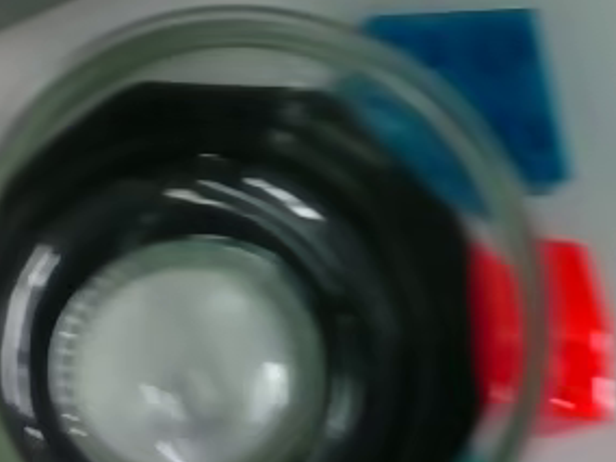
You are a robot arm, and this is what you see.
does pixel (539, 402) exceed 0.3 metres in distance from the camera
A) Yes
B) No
B)
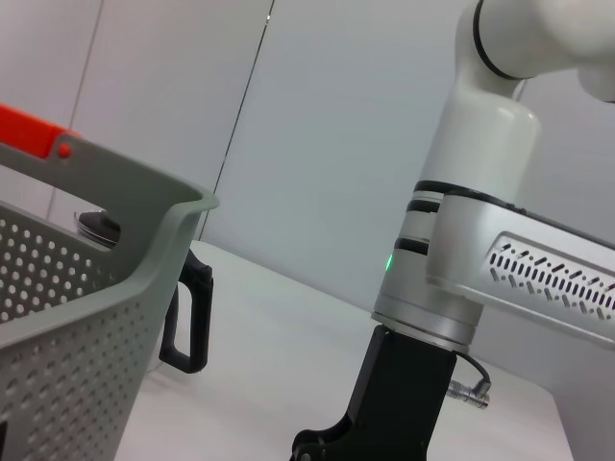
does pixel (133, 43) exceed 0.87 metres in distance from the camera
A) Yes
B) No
B)
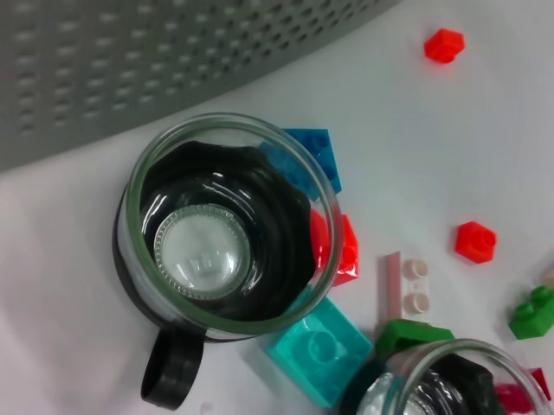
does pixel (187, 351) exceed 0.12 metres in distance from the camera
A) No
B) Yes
B)
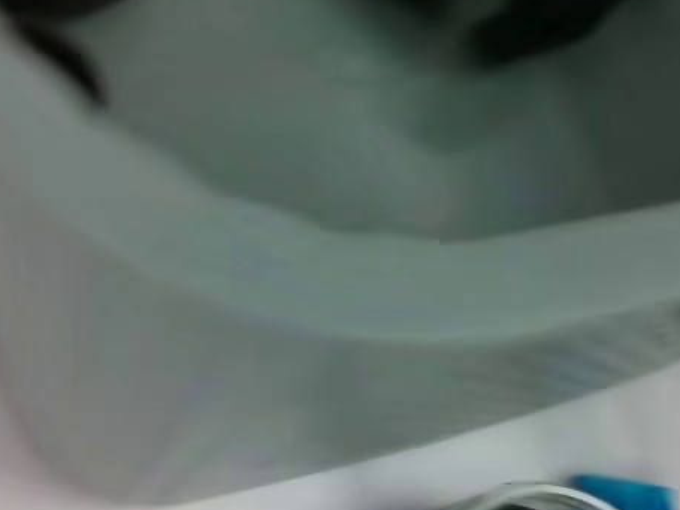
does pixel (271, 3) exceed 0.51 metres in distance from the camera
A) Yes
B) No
B)
